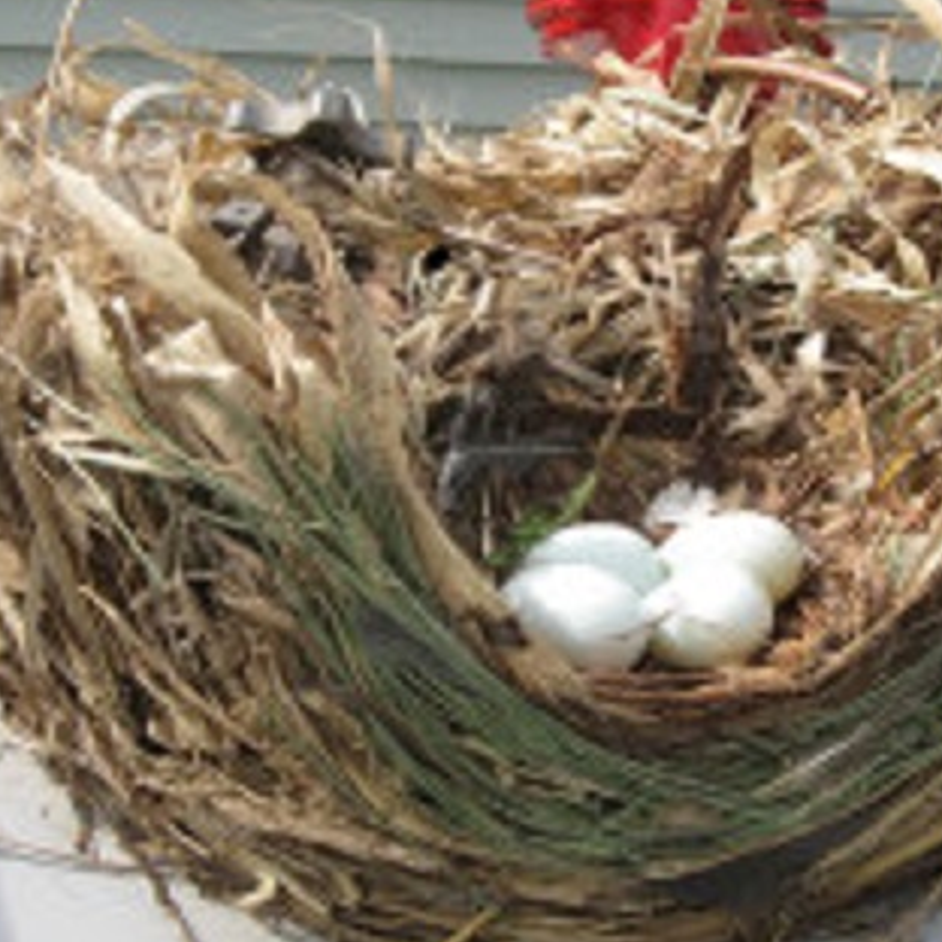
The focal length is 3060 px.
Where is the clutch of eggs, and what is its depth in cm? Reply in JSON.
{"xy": [659, 590], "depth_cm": 61.0}
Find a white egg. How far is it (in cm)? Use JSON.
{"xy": [741, 547], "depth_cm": 61.6}
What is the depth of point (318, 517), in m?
0.560
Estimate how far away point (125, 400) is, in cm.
57.5
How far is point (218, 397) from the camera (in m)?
0.562
